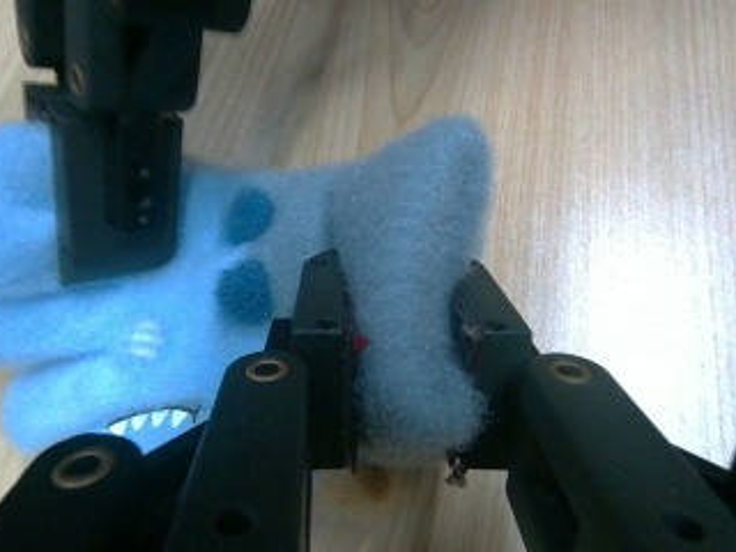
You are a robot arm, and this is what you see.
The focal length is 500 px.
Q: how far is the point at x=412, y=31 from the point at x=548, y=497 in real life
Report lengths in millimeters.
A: My estimate is 147 mm.
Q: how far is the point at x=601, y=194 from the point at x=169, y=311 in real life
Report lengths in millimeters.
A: My estimate is 111 mm.
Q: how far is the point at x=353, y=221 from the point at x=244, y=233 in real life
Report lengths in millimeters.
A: My estimate is 26 mm.
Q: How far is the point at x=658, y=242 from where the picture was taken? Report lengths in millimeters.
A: Close to 127 mm.
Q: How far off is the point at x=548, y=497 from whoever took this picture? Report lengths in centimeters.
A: 6.6 cm, roughly.
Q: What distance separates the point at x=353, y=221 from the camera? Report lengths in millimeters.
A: It's about 102 mm away.
